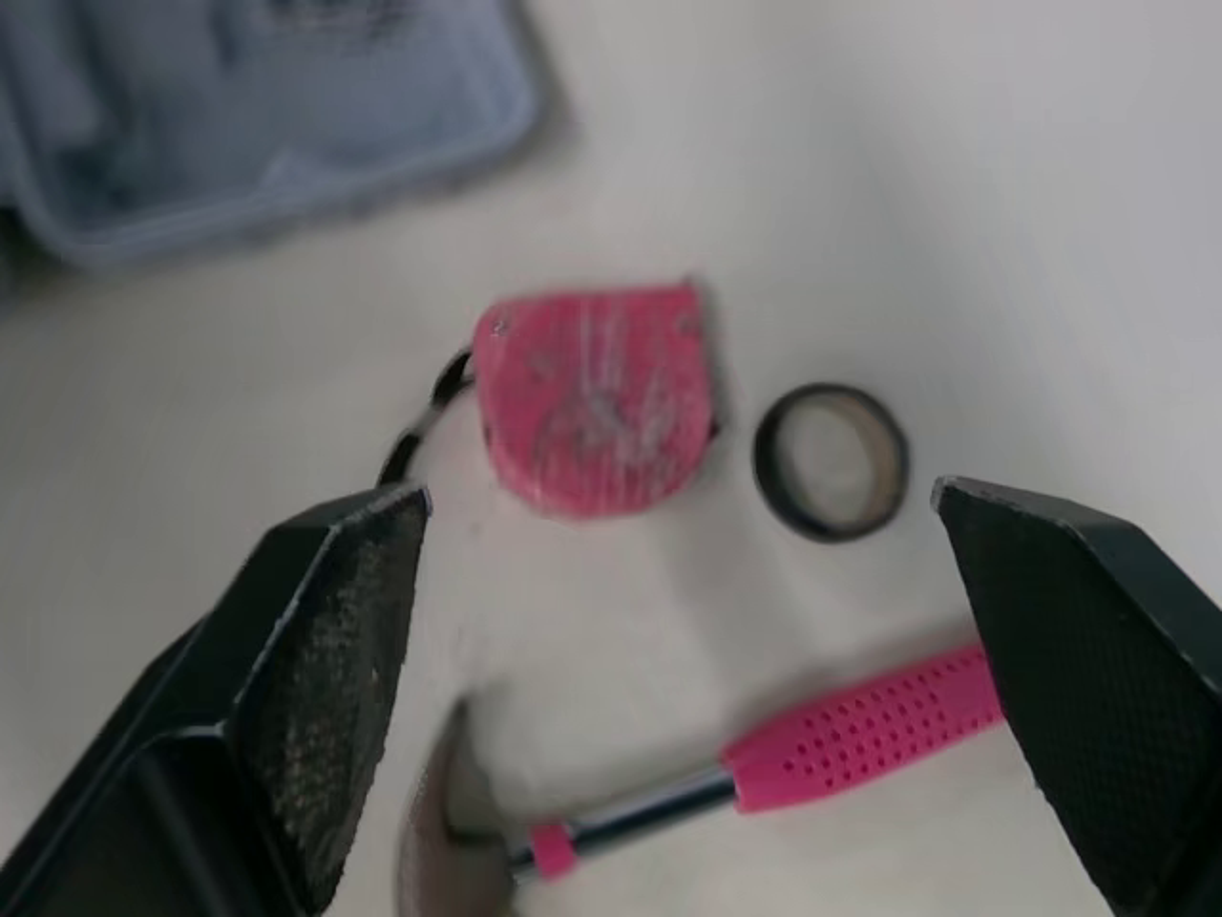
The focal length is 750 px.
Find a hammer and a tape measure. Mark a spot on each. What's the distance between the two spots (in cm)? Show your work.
Hammer: pixel (867, 726), depth ≈ 18.3 cm
Tape measure: pixel (594, 400), depth ≈ 18.9 cm
Difference across the image ≈ 10.5 cm
Depth difference = 18.9 - 18.3 = 0.6 cm
Distance = sqrt(difference across the image^2 + depth difference^2) = sqrt(10.5^2 + 0.6^2) = 10.5 cm
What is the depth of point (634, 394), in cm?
19.1
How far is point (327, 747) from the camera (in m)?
0.07
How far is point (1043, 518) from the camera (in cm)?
7.6
